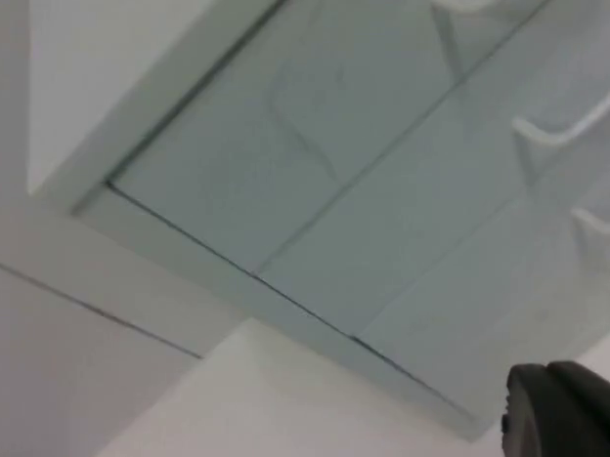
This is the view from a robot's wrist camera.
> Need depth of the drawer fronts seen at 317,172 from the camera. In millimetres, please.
It's roughly 238 millimetres from the lens.
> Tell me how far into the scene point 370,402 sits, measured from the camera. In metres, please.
It's about 0.494 metres away.
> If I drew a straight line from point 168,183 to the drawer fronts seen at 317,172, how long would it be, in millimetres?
Looks like 58 millimetres.
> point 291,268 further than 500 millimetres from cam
No.
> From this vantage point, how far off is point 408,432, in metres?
Roughly 0.458 metres.
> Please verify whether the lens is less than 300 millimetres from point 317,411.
No.
